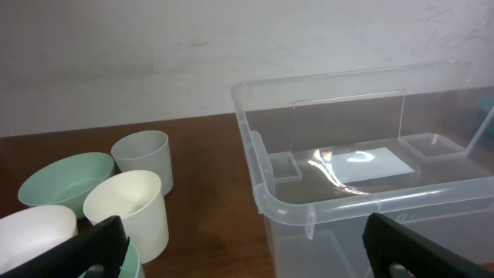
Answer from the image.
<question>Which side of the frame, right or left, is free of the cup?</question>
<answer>right</answer>
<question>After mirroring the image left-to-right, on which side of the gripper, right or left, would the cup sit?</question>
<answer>right</answer>
